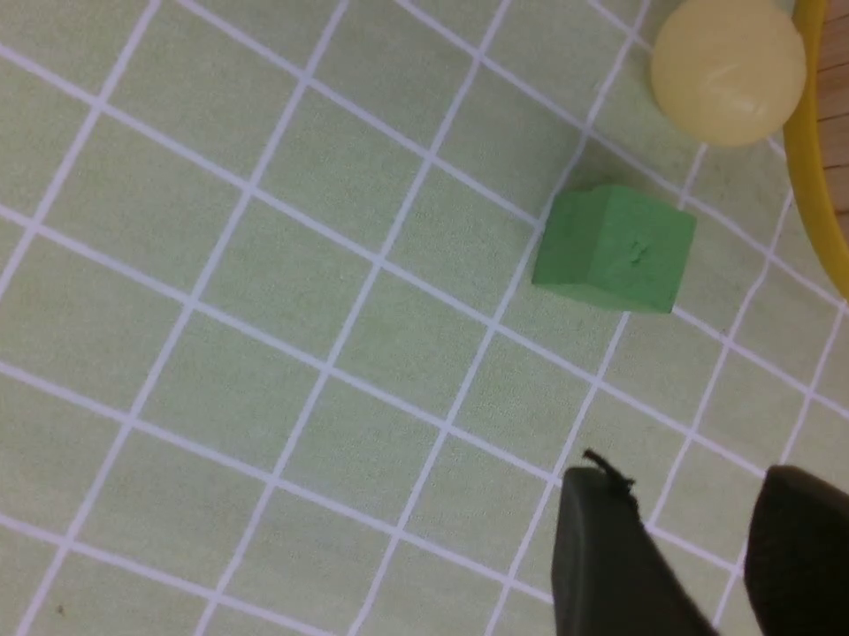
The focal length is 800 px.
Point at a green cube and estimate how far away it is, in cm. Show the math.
Location: (618, 235)
Edge pixels: (546, 226), (684, 269)
Span in the image = √((684 − 546)² + (269 − 226)²) = 145 px
Real span ≈ 4.8 cm
Depth = focal length × real span / span in the image = 800 × 4.8 / 145 = 26.5 cm
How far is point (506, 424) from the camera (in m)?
0.28
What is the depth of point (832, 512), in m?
0.10
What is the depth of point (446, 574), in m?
0.28
